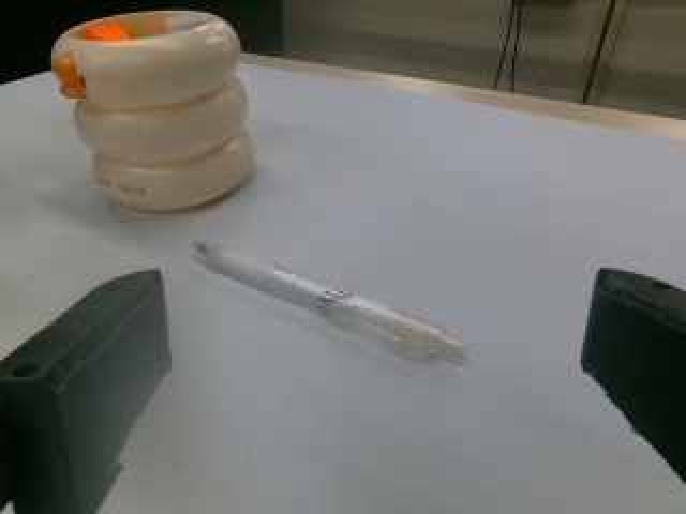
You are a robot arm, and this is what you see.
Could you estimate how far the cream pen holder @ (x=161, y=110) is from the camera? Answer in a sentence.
The camera sees the cream pen holder @ (x=161, y=110) at a depth of 243 mm.
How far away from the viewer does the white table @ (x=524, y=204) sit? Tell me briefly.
The depth at the white table @ (x=524, y=204) is 277 mm.
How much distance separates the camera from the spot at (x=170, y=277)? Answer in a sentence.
Measured from the camera, the spot at (x=170, y=277) is 235 mm away.
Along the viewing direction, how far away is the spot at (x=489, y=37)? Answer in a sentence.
Looking through the camera, the spot at (x=489, y=37) is about 1358 mm away.
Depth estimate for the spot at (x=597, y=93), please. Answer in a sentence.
The z-distance from the camera to the spot at (x=597, y=93) is 1345 mm.
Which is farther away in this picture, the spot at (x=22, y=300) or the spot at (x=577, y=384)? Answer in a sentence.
Of the spot at (x=22, y=300) and the spot at (x=577, y=384), the more distant from the viewpoint is the spot at (x=22, y=300).
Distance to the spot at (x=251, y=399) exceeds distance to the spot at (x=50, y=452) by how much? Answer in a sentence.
The front-to-back separation from the spot at (x=50, y=452) back to the spot at (x=251, y=399) is 118 mm.
